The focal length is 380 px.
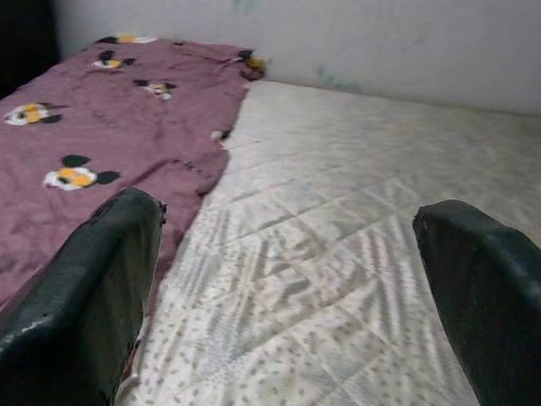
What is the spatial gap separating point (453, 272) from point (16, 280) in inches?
19.49

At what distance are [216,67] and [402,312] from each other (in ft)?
3.304

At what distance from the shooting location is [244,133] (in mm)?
1001

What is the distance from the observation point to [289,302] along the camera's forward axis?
22.24 inches

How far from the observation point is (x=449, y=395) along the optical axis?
0.478 m

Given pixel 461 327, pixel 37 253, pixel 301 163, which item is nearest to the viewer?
pixel 461 327

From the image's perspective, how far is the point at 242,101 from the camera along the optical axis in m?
1.185

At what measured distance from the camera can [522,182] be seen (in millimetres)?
957

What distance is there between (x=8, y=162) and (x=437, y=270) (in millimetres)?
872

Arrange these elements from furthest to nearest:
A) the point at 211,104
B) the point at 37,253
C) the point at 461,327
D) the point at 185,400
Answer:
1. the point at 211,104
2. the point at 37,253
3. the point at 185,400
4. the point at 461,327

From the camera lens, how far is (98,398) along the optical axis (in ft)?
0.224

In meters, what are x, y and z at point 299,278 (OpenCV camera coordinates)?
(0.045, 0.117, 0.606)

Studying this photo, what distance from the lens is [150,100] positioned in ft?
3.420

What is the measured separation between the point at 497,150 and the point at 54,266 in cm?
124.8

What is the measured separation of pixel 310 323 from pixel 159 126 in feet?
2.024

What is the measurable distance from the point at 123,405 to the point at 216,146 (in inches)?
22.90

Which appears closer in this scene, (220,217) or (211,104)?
(220,217)

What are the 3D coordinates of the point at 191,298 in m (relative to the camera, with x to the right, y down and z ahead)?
(-0.113, 0.136, 0.548)

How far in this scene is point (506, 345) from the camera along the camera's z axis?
2.71 inches

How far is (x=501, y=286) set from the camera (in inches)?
2.73

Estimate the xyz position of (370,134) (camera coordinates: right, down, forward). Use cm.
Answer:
(28.1, -19.3, 108.8)

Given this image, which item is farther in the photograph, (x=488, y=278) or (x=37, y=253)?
(x=37, y=253)

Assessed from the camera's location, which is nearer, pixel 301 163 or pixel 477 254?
pixel 477 254
